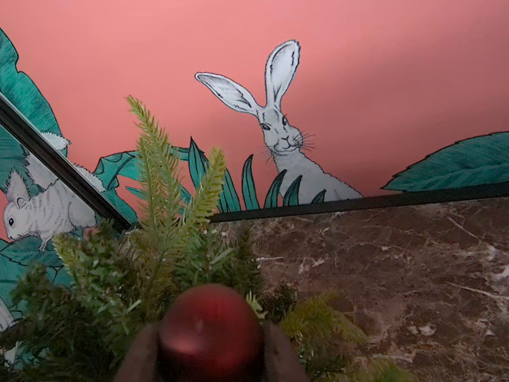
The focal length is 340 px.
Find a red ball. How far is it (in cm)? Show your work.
Pixel: (212, 334)
Edges: (159, 349), (263, 349)
Size in the image = 263 − 159 = 104 px
Actual size ≈ 2.5 cm
Depth = focal length × actual size ÷ size in the image = 340 × 2.5 ÷ 104 = 8.2 cm
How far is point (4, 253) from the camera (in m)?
0.688
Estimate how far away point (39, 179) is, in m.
0.773
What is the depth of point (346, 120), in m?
0.480
